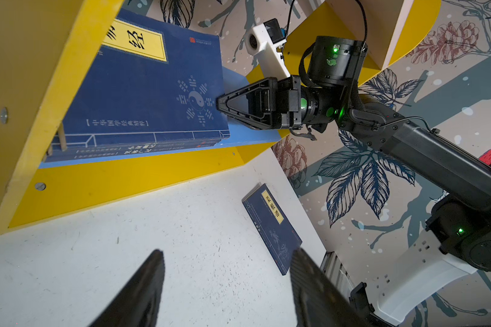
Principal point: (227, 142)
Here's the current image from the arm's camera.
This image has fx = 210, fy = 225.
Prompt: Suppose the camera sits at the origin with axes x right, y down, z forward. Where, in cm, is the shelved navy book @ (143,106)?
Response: (-7.7, -3.0, 19.0)

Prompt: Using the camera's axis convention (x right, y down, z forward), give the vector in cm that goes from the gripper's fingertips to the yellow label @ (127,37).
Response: (-9.5, -14.3, 10.4)

